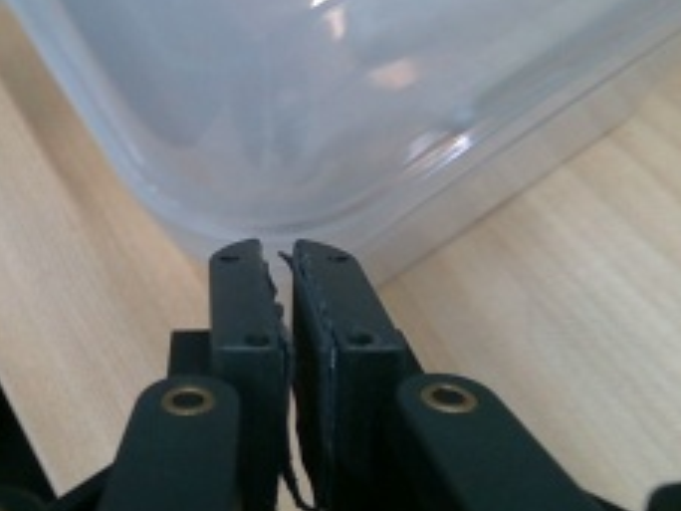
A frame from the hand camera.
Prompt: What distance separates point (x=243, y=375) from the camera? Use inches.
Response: 3.0 in

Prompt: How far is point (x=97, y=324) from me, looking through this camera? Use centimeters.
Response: 22.5 cm

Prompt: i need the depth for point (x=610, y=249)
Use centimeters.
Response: 23.9 cm

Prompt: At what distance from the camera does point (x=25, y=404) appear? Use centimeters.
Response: 21.6 cm

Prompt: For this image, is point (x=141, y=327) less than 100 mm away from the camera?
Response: no

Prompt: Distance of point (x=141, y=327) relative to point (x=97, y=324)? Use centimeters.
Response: 1.7 cm

